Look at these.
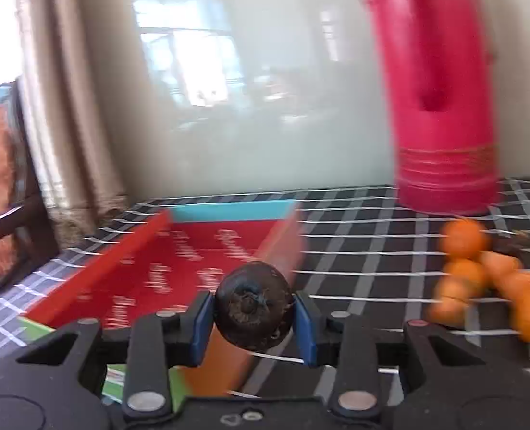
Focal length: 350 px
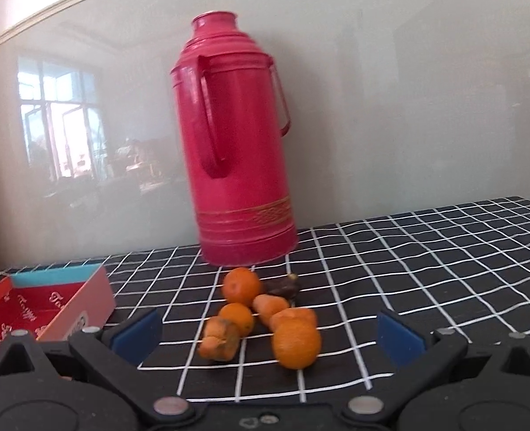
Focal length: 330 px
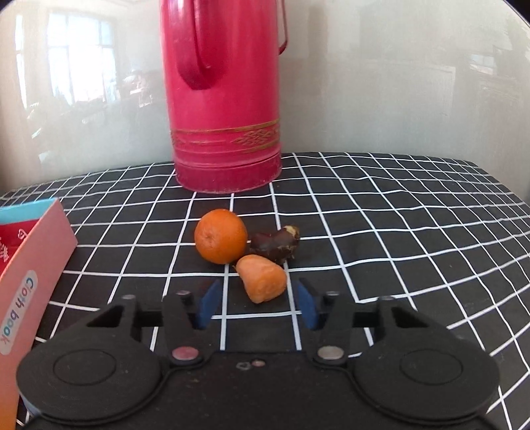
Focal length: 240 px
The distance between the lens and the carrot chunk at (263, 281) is 15 centimetres.
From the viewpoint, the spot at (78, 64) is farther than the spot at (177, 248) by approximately 7 centimetres.
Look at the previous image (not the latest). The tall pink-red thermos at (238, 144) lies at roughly 40 centimetres from the camera.
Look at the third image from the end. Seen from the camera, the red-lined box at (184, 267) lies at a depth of 38 centimetres.
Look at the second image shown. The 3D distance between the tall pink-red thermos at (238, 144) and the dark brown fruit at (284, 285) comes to 19 centimetres.
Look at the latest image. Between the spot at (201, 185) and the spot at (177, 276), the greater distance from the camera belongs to the spot at (201, 185).
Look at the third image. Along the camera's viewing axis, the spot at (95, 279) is 17 centimetres out.
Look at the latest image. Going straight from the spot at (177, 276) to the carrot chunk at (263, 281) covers 7 centimetres.
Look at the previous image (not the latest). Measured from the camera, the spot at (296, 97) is 53 centimetres away.
